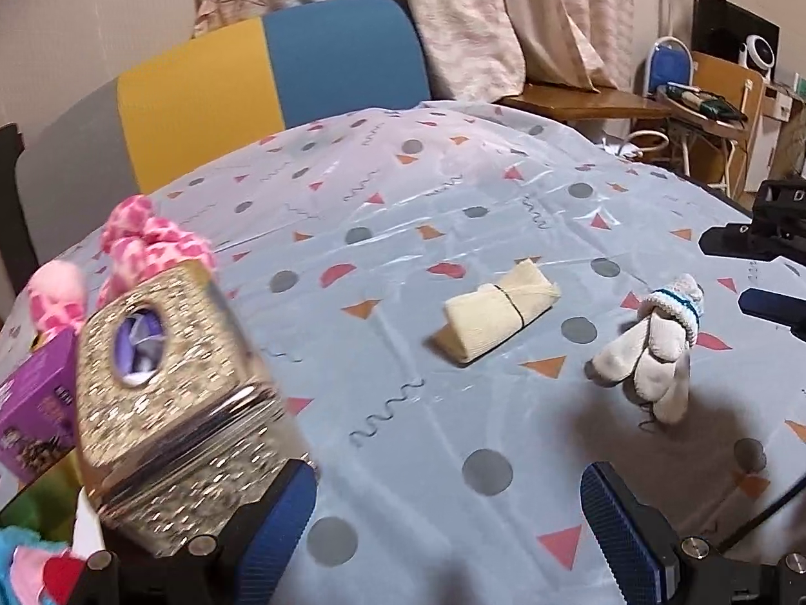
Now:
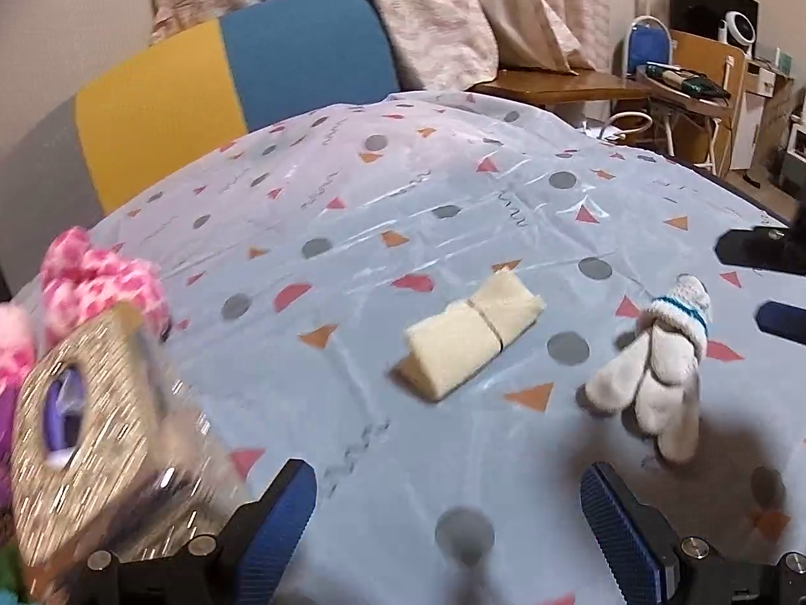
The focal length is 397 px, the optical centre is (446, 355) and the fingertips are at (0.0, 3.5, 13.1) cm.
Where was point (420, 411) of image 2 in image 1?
[451, 372]
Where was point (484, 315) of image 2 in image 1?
[508, 297]
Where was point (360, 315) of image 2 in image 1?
[399, 293]
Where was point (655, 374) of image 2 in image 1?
[652, 351]
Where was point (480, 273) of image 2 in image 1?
[505, 265]
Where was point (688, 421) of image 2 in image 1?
[679, 392]
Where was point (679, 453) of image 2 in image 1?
[671, 416]
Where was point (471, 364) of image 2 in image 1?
[496, 336]
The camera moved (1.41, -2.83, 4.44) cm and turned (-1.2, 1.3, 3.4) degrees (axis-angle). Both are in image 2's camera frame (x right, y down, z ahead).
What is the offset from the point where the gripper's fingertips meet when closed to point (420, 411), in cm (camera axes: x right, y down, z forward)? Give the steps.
In image 1: (451, 372)
Lens distortion: small
Corrected for the turn = (451, 372) rotated by (1.2, -1.3, -3.4) degrees = (443, 364)
Parallax in y = 364 - 411 = -47 px
Pixels from centre = 364 - 355 = 9 px
Depth = (focal length * move down - pixels from centre * move ahead) / parallax = (397 * (-2.83) - 9 * 4.44) / (-47) = (-1123.51 - 39.96) / (-47) = -1163.47 / (-47) = 24.8 cm
Right of the camera = (x - centre x) * depth / focal length = (420 - 446) * 24.8 / 397 = -1.6 cm
Down from the camera = (y - centre y) * depth / focal length = (411 - 355) * 24.8 / 397 = 3.5 cm
Offset = (right, down, depth) - fingertips = (-1.6, 3.5, 24.8) - (0.0, 3.5, 13.1) = (-1.6, 0.0, 11.7) cm
Between the fingers? no
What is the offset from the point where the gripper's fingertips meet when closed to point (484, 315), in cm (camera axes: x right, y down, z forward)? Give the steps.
In image 1: (508, 297)
Lens distortion: small
Corrected for the turn = (508, 297) rotated by (1.2, -1.3, -3.4) degrees = (495, 285)
Parallax in y = 285 - 315 = -30 px
Pixels from centre = 285 - 355 = -70 px
Depth = (focal length * move down - pixels from centre * move ahead) / parallax = (397 * (-2.83) - (-70) * 4.44) / (-30) = (-1123.51 - (-310.8)) / (-30) = -812.71 / (-30) = 27.1 cm
Right of the camera = (x - centre x) * depth / focal length = (484 - 446) * 27.1 / 397 = 2.6 cm
Down from the camera = (y - centre y) * depth / focal length = (315 - 355) * 27.1 / 397 = -2.7 cm
Offset = (right, down, depth) - fingertips = (2.6, -2.7, 27.1) - (0.0, 3.5, 13.1) = (2.6, -6.2, 14.0) cm
Between the fingers? no
